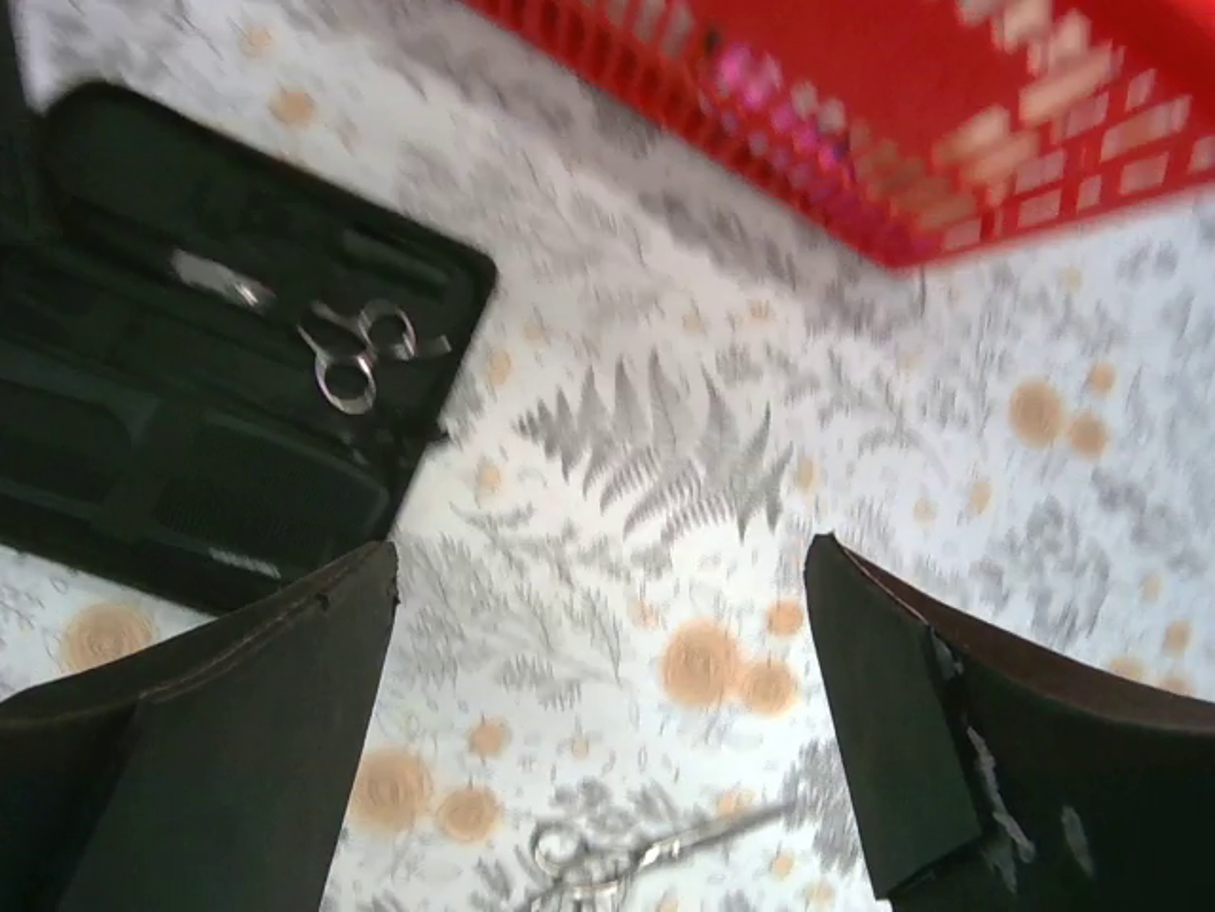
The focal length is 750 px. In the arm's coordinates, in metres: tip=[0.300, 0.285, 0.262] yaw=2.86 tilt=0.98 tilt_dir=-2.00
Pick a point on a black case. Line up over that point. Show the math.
Black case: at (179, 464)
Where the gripper would land: (501, 545)
Error right in the image ≈ -0.150 m
Error up in the image ≈ 0.037 m
Image right, in the arm's axes = (cos(yaw), sin(yaw)) = (cos(2.86), sin(2.86)) = (-0.961, 0.278)
Image up, in the arm's axes = (-sin(yaw), cos(yaw)) = (-0.278, -0.961)
Move = error right · image right + error up · image up = -0.150 · (-0.961, 0.278) + 0.037 · (-0.278, -0.961) = (0.134, -0.077) m
Goal = tip + move = (0.300, 0.285) + (0.134, -0.077) = (0.434, 0.208) m
Distance to move = √(0.134² + (-0.077)²) = 0.155 m
Lined up already (within 0.02 m)? 0.155 ≥ 0.02, so no
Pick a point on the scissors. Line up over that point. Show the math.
Scissors: at (376, 314)
Where the gripper would land: (501, 545)
Error right in the image ≈ -0.065 m
Error up in the image ≈ 0.113 m
Image right, in the arm's axes = (cos(yaw), sin(yaw)) = (cos(2.86), sin(2.86)) = (-0.961, 0.278)
Image up, in the arm's axes = (-sin(yaw), cos(yaw)) = (-0.278, -0.961)
Move = error right · image right + error up · image up = -0.065 · (-0.961, 0.278) + 0.113 · (-0.278, -0.961) = (0.031, -0.127) m
Goal = tip + move = (0.300, 0.285) + (0.031, -0.127) = (0.331, 0.158) m
Distance to move = √(0.031² + (-0.127)²) = 0.131 m
Lined up already (within 0.02 m)? 0.131 ≥ 0.02, so no
